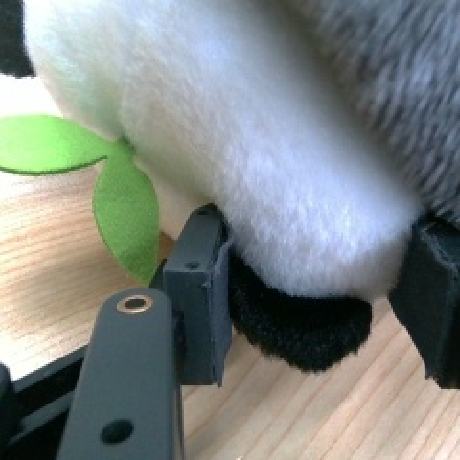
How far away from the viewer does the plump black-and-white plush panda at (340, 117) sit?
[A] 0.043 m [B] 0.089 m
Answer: B
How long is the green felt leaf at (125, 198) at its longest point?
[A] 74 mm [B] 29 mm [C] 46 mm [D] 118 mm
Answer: B
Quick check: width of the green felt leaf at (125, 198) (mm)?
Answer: 15 mm
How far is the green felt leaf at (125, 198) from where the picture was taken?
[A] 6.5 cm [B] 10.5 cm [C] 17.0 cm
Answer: B
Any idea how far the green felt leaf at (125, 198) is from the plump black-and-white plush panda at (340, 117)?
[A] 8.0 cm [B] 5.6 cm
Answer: B
